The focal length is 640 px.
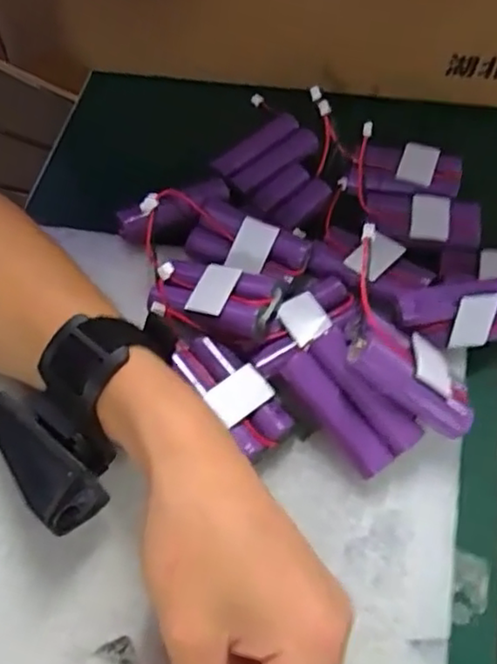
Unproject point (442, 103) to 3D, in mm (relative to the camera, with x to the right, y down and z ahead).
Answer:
(132, -157, 441)

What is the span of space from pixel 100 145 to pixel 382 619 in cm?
35.6

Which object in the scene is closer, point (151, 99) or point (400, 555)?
point (400, 555)

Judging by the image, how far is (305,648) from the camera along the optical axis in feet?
0.713

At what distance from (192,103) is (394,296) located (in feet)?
0.739

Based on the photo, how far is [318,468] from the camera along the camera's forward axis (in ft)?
1.055

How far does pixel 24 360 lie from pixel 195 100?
24.3cm

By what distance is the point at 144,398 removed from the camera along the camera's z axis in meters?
0.260

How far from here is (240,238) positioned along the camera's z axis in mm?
353

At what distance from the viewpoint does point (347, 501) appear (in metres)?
0.314

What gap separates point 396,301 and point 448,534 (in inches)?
4.33

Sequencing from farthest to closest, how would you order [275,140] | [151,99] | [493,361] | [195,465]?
[151,99]
[275,140]
[493,361]
[195,465]

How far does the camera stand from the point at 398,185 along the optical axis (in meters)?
0.396

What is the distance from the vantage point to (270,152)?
401mm

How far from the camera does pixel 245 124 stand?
0.448m

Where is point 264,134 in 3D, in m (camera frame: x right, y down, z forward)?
(0.010, -0.128, 0.410)

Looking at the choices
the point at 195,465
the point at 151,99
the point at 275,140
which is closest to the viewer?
the point at 195,465

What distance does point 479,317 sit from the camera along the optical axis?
12.80 inches

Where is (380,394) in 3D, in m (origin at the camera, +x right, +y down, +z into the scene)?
(0.061, 0.028, 0.305)

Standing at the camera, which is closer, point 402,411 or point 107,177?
point 402,411

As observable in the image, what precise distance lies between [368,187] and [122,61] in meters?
0.201

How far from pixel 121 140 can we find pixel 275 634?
0.355m

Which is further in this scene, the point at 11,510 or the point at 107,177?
the point at 107,177
